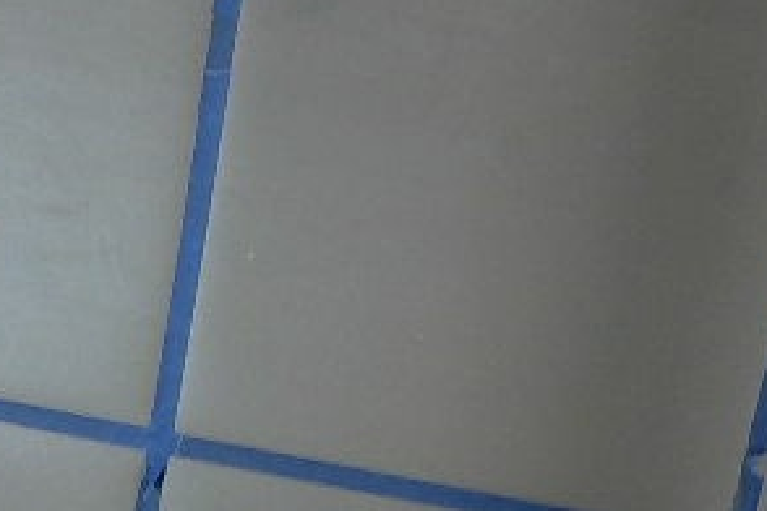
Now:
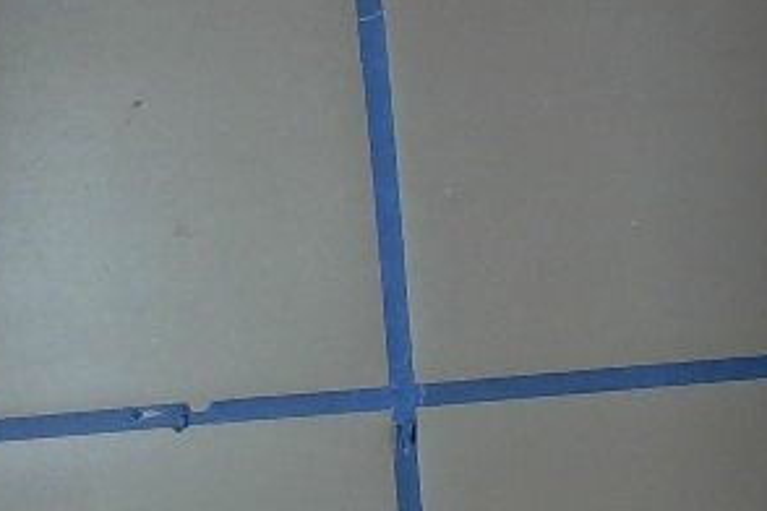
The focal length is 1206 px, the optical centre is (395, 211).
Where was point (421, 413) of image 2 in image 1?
[173, 461]
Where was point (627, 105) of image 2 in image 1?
[439, 222]
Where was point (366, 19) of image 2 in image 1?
[212, 73]
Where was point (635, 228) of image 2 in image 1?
[419, 341]
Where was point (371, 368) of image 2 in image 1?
[136, 405]
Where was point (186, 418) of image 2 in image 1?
out of view
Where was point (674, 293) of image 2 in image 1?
[442, 414]
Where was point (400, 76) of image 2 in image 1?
[231, 135]
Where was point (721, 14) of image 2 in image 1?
[548, 160]
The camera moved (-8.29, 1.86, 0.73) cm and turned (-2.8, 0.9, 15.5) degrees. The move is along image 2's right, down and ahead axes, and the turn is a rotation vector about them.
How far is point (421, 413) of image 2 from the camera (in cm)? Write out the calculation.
Match in image 1: (173, 461)
Lens distortion: small
With the camera's turn undone = (173, 461) rotated by (2.8, -0.9, -15.5) degrees = (222, 454)
Disparity in x = 222 − 421 = -199 px
Pixels from centre = 222 − 395 = -173 px
Depth = (focal length × move right − pixels from centre × move ahead) / disparity = (1206 × (-8.29) − (-173) × 0.73) / (-199) = (-9997.74 − (-126.29)) / (-199) = -9871.45 / (-199) = 49.6 cm
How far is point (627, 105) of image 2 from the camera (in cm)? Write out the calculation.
Match in image 1: (439, 222)
Lens distortion: small
With the camera's turn undone = (439, 222) rotated by (2.8, -0.9, -15.5) degrees = (414, 154)
Disparity in x = 414 − 627 = -213 px
Pixels from centre = 414 − 395 = 19 px
Depth = (focal length × move right − pixels from centre × move ahead) / disparity = (1206 × (-8.29) − 19 × 0.73) / (-213) = (-9997.74 − 13.87) / (-213) = -10011.61 / (-213) = 47.0 cm
